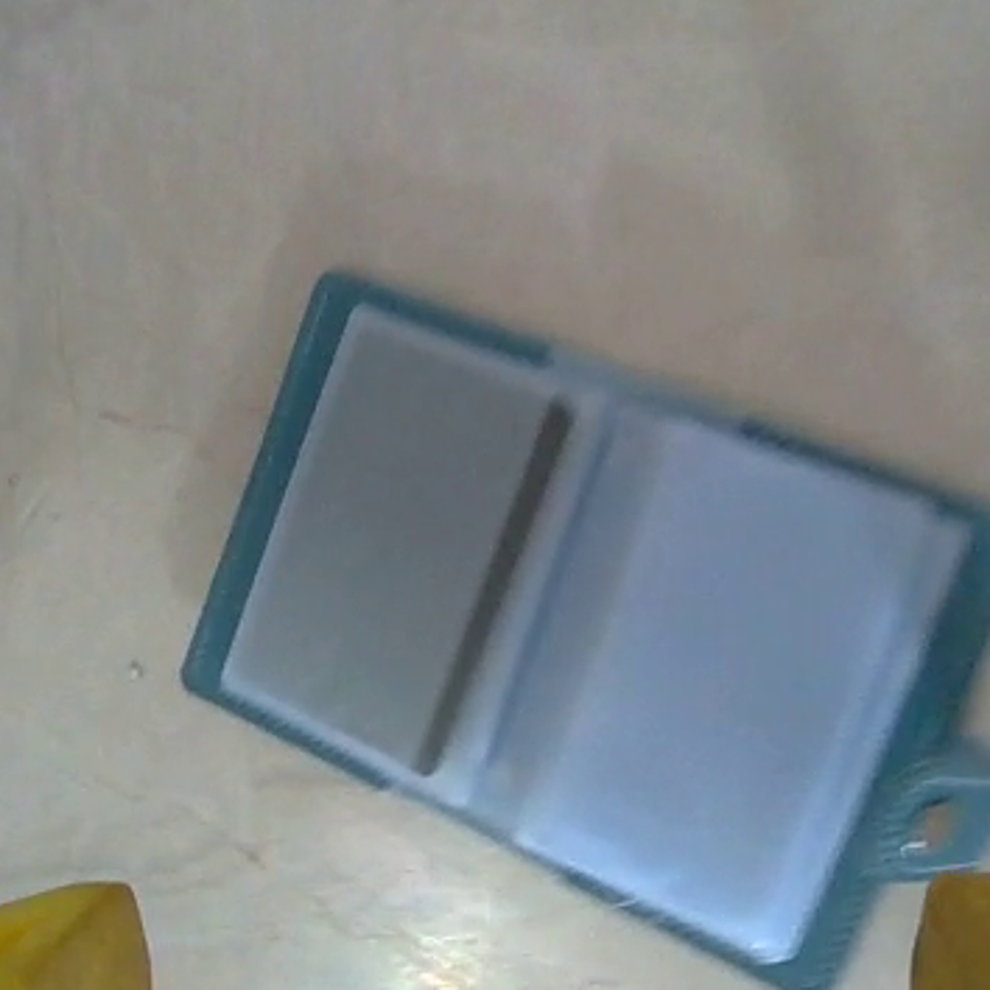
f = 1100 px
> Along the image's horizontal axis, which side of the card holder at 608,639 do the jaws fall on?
left
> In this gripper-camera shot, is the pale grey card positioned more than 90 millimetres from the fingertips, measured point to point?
Yes.
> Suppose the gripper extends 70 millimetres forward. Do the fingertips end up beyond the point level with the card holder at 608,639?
No.
